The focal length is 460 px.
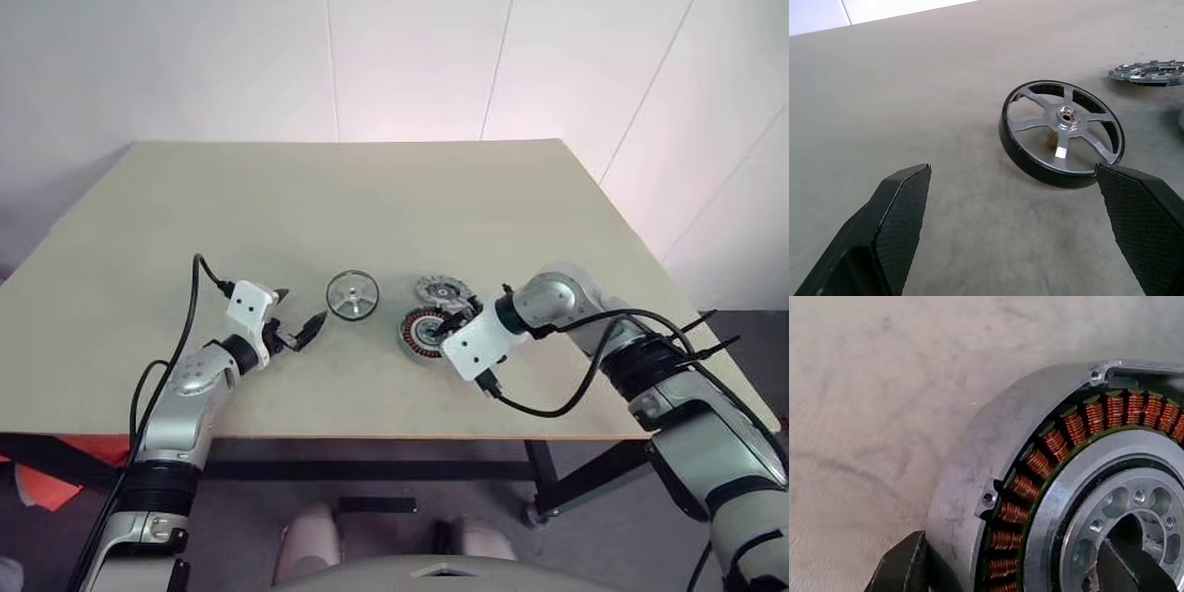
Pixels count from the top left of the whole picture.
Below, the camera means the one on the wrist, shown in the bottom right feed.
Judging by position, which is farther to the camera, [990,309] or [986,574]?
[990,309]

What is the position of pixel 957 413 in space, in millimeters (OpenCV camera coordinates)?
(-8, -8, 120)

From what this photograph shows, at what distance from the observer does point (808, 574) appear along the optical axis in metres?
0.103

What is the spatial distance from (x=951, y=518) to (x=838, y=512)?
3.0 centimetres

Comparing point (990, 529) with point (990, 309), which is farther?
point (990, 309)

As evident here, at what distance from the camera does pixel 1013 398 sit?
0.110 metres

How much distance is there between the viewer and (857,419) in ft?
0.353

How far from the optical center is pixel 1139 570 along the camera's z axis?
0.082 m

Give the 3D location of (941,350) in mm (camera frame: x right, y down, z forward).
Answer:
(-11, -23, 118)

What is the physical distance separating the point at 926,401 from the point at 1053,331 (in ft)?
0.146

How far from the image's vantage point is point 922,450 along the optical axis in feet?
0.379

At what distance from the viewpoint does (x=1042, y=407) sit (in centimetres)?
10.7

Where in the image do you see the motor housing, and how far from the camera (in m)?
(1060, 508), 0.105 m

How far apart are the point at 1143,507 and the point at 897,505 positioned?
0.059 meters

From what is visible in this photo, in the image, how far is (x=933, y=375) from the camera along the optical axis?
0.383 ft

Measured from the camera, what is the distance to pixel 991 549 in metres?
0.094
